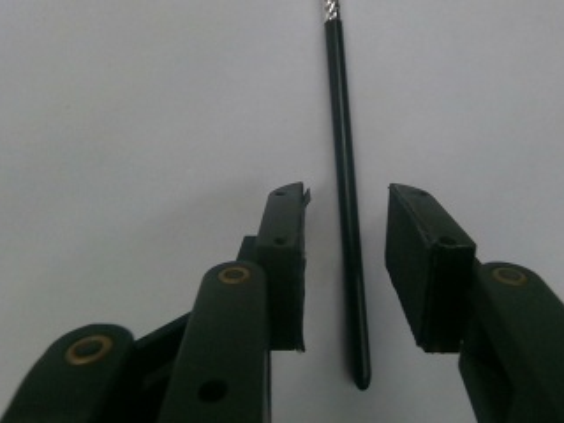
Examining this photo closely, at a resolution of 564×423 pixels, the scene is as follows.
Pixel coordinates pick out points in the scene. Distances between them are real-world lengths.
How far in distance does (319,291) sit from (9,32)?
0.129 meters

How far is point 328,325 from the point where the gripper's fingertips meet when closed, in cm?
2.9

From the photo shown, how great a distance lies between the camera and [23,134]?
12.5 cm

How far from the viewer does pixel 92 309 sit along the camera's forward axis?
0.395 feet

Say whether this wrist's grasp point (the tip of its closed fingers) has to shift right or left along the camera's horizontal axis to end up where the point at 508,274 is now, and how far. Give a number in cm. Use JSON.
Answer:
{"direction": "right", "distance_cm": 2.5}

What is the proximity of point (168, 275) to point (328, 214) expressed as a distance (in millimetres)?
54

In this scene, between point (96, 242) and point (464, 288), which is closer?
point (464, 288)

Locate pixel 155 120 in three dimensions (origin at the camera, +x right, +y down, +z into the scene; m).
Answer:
(-0.040, -0.029, 0.125)

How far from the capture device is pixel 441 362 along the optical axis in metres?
0.118

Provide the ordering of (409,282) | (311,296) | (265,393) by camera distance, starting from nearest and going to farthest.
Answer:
(265,393)
(409,282)
(311,296)

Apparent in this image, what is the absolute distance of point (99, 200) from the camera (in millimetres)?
123

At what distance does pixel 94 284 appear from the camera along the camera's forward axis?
121 mm

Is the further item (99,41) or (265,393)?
(99,41)

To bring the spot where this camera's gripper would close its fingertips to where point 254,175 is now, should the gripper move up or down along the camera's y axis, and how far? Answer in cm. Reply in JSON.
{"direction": "up", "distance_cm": 1.9}

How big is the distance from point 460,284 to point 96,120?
0.381 feet

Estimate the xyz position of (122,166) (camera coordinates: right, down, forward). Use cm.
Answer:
(-5.0, -1.4, 12.4)

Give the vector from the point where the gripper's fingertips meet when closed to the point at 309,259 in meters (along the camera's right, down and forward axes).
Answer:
(-0.009, 0.008, 0.008)

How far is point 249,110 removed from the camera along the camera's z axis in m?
0.125

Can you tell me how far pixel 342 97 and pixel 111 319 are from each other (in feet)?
0.328

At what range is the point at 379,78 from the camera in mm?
126

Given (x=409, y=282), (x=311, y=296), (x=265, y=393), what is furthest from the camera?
(x=311, y=296)

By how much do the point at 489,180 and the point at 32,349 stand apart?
0.501 feet

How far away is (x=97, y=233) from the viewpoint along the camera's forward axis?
0.402 feet

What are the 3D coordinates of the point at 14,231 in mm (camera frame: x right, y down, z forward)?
(-82, 6, 123)

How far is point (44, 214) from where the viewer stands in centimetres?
12.3

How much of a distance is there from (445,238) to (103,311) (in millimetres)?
102
